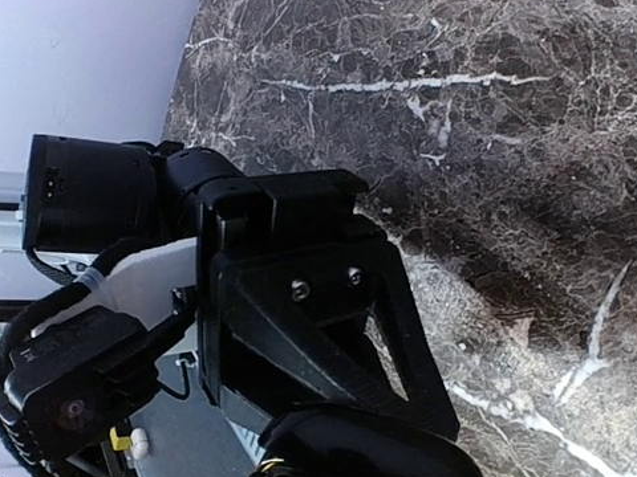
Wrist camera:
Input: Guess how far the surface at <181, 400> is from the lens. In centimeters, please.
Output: 51.9cm
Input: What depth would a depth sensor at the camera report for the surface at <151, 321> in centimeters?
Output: 15.5cm
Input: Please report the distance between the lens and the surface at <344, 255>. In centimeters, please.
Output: 15.3cm
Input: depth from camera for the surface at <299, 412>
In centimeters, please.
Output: 9.6cm
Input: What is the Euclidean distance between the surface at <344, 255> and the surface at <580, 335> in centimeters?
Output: 11.9cm
